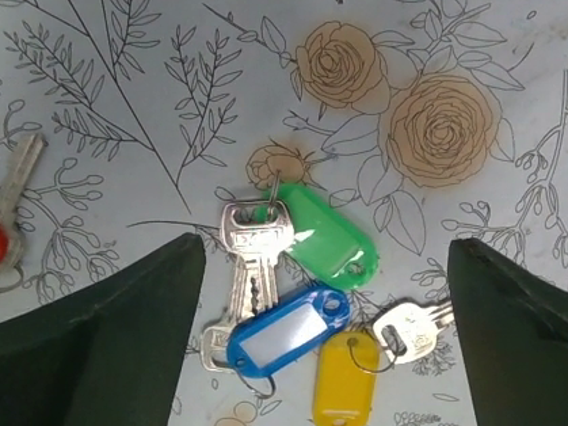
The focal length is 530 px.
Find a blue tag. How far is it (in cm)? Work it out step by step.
Position in the image: (289, 330)
Edge pixels: (229, 363), (347, 300)
Size in pixels = √((347 - 229)² + (363 - 300)²) = 134 px
Actual size ≈ 4.9 cm
Depth = focal length · actual size / size in pixels = 530 · 4.9 / 134 = 19.4 cm
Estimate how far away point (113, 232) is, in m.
0.179
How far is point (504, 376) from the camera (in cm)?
10.5
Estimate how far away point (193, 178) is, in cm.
17.6
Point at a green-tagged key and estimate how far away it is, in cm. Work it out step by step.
Position in the image: (331, 248)
Edge pixels: (289, 213), (369, 280)
Size in pixels = √((369 - 289)² + (280 - 213)²) = 104 px
Actual size ≈ 3.8 cm
Depth = focal length · actual size / size in pixels = 530 · 3.8 / 104 = 19.4 cm
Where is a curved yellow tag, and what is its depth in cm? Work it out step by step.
Position in the image: (343, 387)
Edge pixels: (316, 380), (374, 388)
Size in pixels = √((374 - 316)² + (388 - 380)²) = 59 px
Actual size ≈ 2.3 cm
Depth = focal length · actual size / size in pixels = 530 · 2.3 / 59 = 20.7 cm
